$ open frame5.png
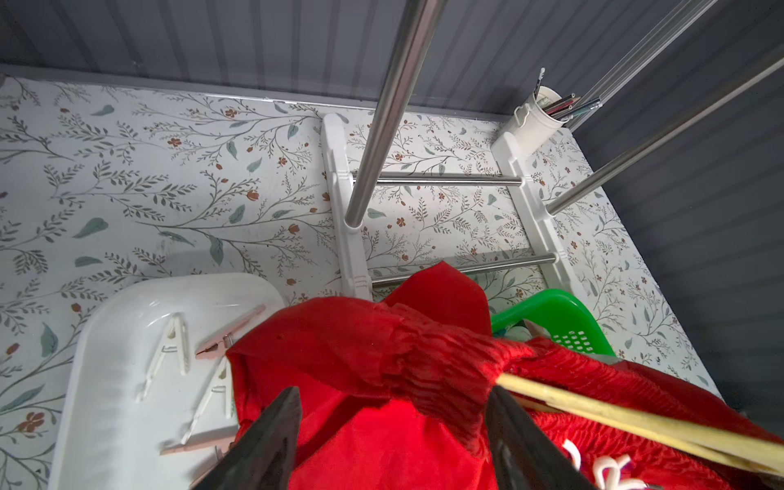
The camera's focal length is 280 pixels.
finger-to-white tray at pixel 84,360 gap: 28.6cm
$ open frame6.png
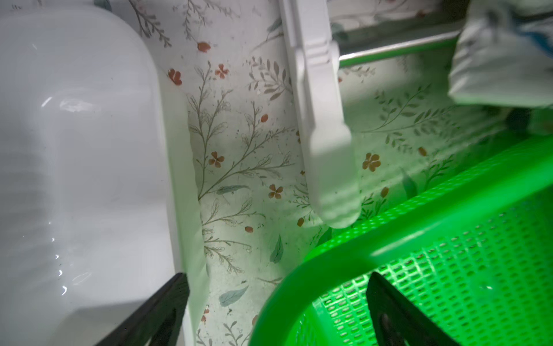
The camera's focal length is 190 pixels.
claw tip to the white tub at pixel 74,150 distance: 21.3cm
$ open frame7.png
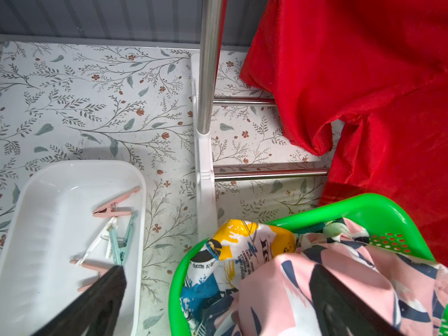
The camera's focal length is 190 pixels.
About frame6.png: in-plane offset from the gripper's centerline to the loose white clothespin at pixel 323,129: right: 3.3cm and up: 5.2cm
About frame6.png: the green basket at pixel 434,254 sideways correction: right: 14.3cm
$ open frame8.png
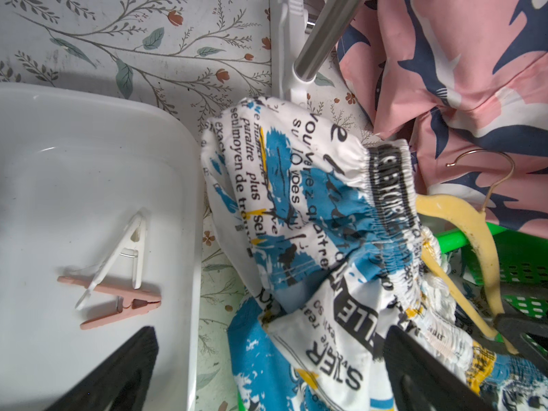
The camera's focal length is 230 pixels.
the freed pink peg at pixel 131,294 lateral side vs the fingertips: left
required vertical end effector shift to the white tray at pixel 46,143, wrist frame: up: 4.4cm
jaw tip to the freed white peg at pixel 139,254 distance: 15.4cm
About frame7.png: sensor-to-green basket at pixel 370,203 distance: 29.1cm
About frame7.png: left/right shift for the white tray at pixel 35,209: left: 25.8cm
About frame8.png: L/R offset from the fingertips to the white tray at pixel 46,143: left: 18.6cm
